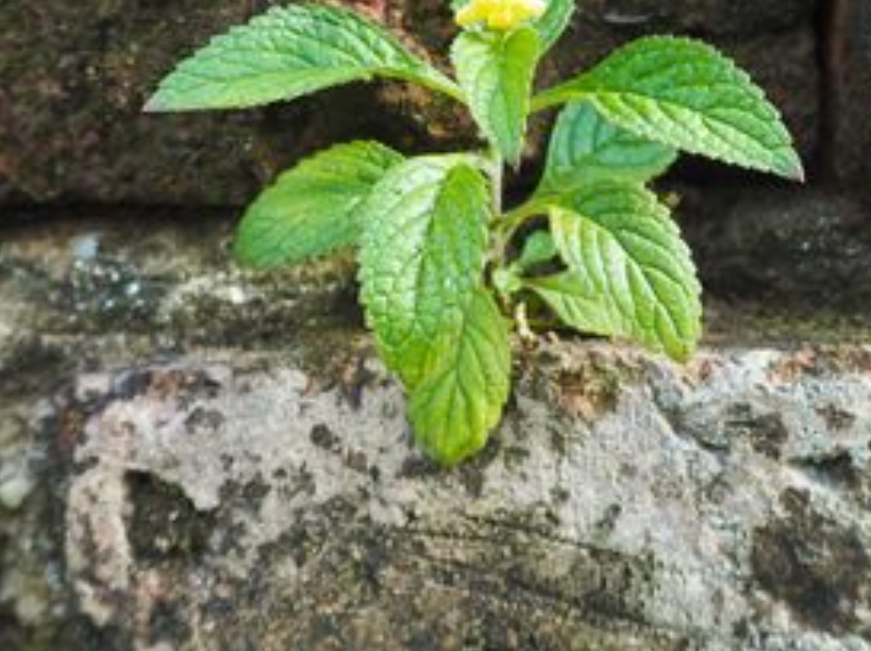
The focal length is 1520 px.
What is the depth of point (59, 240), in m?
0.325
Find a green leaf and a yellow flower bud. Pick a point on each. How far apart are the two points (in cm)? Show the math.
Green leaf: pixel (291, 62), depth ≈ 29.2 cm
Yellow flower bud: pixel (499, 4), depth ≈ 28.6 cm
Difference across the image ≈ 4.1 cm
Depth difference = 29.2 − 28.6 = 0.6 cm
Straight-line distance = √(difference across the image² + depth difference²) = √(4.1² + 0.6²) = 4.1 cm
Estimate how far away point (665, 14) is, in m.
0.345
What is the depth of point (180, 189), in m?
0.322
